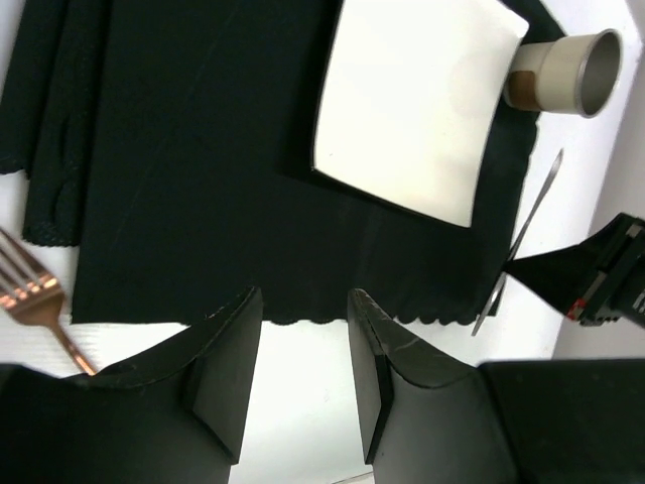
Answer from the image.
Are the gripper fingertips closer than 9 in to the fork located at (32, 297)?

Yes

